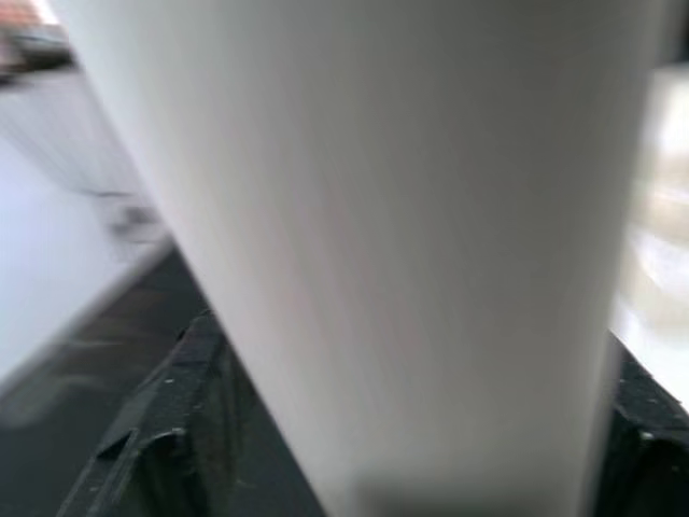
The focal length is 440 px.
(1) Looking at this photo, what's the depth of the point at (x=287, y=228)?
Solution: 4.9 cm
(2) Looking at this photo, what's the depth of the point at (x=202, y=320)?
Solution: 7.7 cm
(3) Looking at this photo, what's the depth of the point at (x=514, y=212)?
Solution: 4.4 cm
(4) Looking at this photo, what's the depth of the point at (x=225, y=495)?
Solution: 6.9 cm
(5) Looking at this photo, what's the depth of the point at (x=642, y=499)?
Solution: 6.1 cm
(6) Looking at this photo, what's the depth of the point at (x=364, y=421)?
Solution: 5.6 cm
